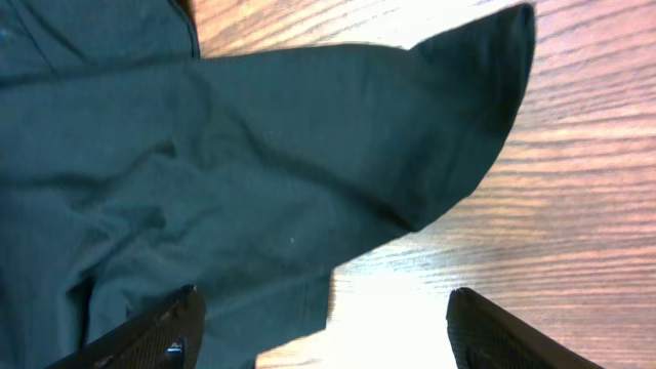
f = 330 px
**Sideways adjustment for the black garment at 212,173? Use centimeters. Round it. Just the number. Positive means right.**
-9

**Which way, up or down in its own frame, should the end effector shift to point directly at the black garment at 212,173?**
down

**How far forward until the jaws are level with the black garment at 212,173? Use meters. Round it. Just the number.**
0.16

